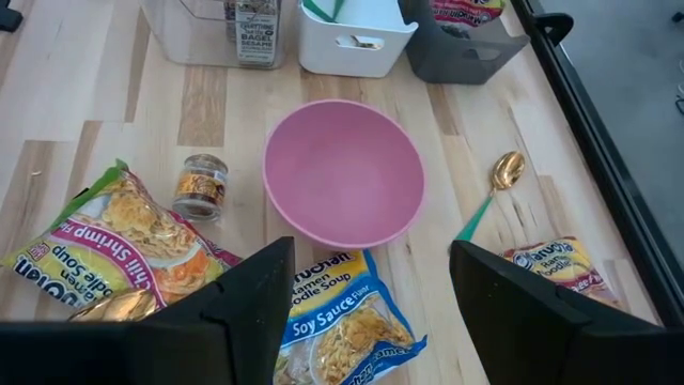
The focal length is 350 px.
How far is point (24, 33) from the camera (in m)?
0.370
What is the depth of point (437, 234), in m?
0.383
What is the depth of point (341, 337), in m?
0.267
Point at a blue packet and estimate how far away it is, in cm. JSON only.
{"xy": [350, 341], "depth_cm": 26.9}
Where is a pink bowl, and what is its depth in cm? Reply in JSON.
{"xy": [343, 167], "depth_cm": 37.1}
